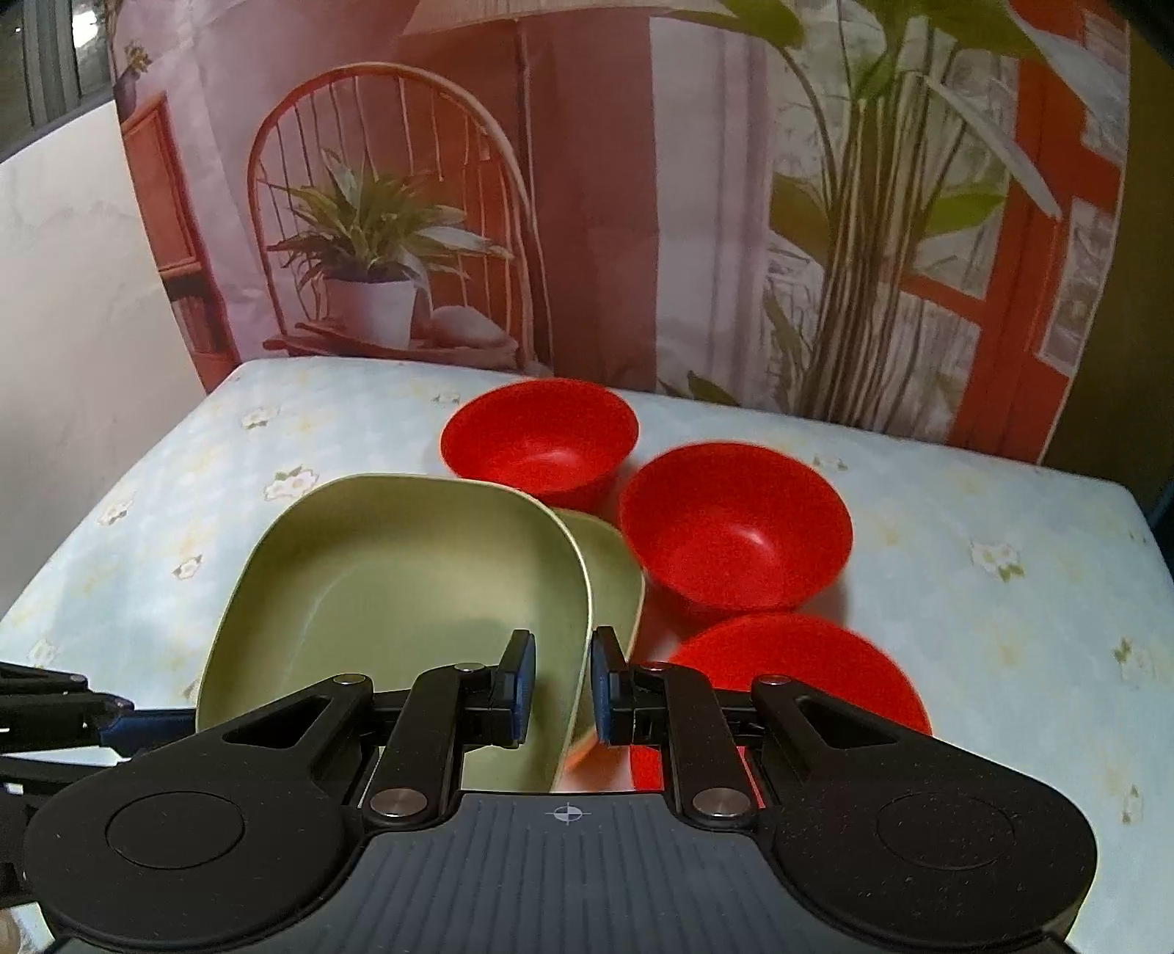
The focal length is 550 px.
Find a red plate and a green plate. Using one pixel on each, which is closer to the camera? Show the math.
Red plate: pixel (556, 439), depth ≈ 36.5 cm
Green plate: pixel (389, 577), depth ≈ 18.5 cm
Comparison: 18.5 < 36.5
Closer: green plate
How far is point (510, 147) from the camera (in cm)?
39.7
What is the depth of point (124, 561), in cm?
33.3
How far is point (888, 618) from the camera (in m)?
0.257
